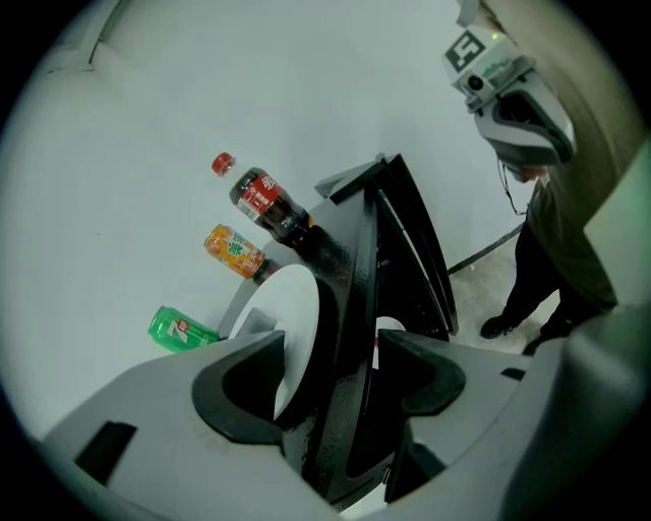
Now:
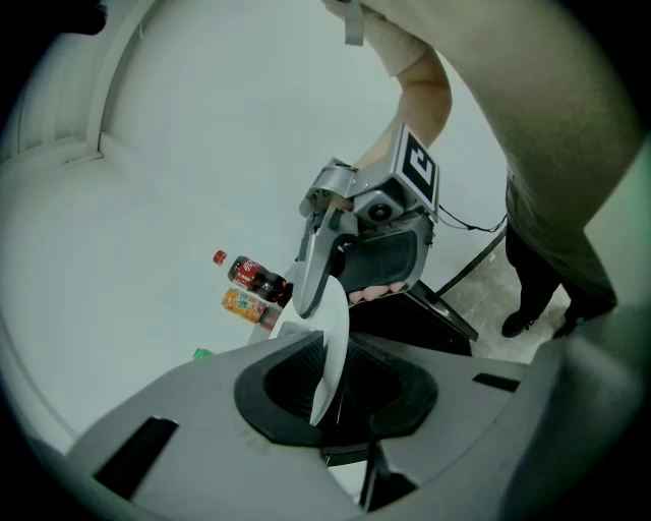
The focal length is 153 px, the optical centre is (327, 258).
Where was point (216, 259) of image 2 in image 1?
[216, 166]
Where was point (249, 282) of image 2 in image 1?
[265, 207]
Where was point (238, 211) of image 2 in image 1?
[240, 144]
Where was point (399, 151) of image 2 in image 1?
moved
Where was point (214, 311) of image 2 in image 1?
[188, 259]
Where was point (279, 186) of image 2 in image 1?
[299, 124]
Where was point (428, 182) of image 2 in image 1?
moved
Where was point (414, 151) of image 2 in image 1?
moved
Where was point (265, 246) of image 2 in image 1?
hidden
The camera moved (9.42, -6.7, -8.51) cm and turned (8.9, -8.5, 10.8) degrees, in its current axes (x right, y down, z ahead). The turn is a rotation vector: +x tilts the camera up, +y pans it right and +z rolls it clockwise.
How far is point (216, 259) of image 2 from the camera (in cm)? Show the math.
In image 1: (216, 166)
Lens distortion: too large to triangulate
Depth ≈ 26.7 cm
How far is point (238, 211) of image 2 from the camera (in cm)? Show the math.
In image 1: (240, 144)
Lens distortion: too large to triangulate
Depth ≈ 63.6 cm
